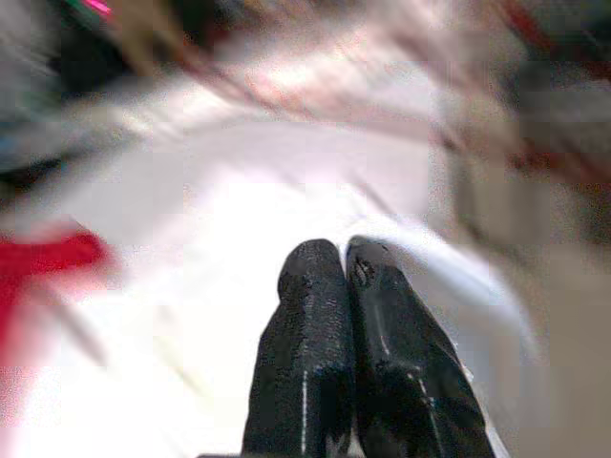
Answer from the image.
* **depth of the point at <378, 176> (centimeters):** 38.5
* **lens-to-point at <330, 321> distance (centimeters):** 6.4
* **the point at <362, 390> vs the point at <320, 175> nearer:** point at <362, 390>
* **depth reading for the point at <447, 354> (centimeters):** 6.2
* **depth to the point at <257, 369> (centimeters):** 6.3
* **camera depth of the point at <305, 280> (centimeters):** 7.3
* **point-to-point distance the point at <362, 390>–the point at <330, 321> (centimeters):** 1.2
